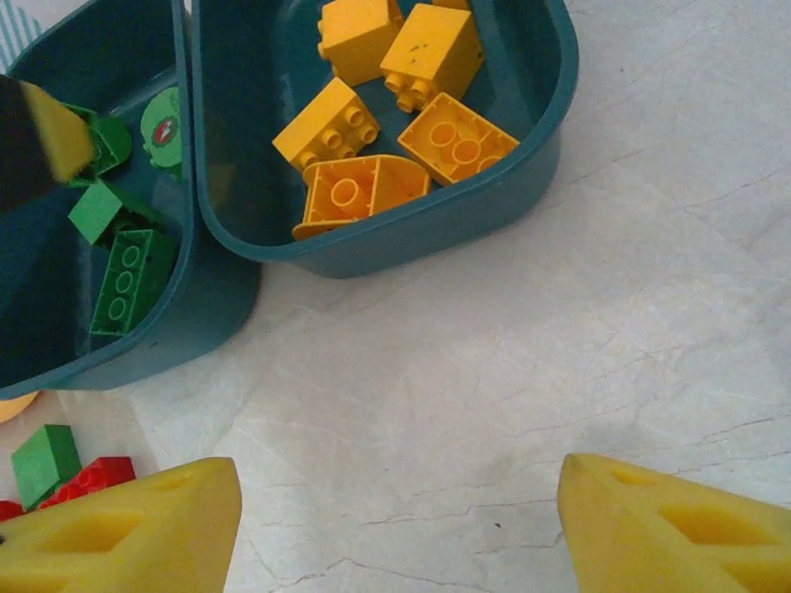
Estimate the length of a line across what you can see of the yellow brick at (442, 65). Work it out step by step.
Physical size ~ 4.3 cm
Opposite edges: (397, 38), (471, 82)
Size in pixels = sqrt((471 - 397)**2 + (82 - 38)**2) = 86 px
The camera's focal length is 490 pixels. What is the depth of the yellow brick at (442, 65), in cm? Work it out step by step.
Depth = focal length * physical size / size in pixels = 490 * 4.3 / 86 = 24.5 cm
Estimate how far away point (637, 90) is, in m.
0.219
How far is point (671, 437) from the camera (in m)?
0.177
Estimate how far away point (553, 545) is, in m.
0.183
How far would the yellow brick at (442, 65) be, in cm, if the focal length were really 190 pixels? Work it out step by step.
Depth = focal length * physical size / size in pixels = 190 * 4.3 / 86 = 9.5 cm
